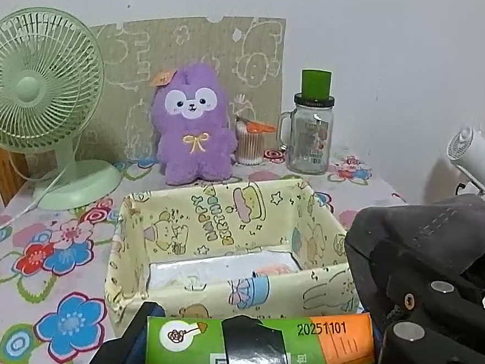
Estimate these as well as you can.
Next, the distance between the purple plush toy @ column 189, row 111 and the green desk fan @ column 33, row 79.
Around 10.5 in, point to point.
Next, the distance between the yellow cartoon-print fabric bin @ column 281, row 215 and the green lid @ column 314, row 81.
Around 11.3 in, point to point.
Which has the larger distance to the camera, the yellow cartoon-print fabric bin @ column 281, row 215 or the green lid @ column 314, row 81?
The green lid.
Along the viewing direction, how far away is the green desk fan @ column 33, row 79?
Roughly 13.4 in from the viewpoint.
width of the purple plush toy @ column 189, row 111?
Roughly 4.9 in.
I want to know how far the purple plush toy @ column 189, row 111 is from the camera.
21.3 in from the camera.
